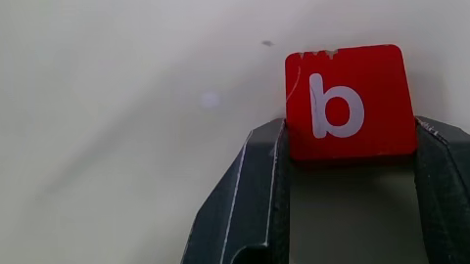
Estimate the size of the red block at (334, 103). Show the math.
Actual span ~ 3.0 cm
Edges: (286, 107), (409, 99)
Span in pixels = sqrt((409 - 286)**2 + (107 - 99)**2) = 123 px
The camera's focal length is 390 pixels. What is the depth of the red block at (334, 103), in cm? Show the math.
Depth = focal length * actual span / span in pixels = 390 * 3.0 / 123 = 9.5 cm
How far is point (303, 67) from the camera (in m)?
0.104
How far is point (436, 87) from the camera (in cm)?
10.8
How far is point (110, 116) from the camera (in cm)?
11.8
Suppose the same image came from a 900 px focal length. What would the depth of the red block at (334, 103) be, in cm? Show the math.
Depth = focal length * actual span / span in pixels = 900 * 3.0 / 123 = 22.0 cm
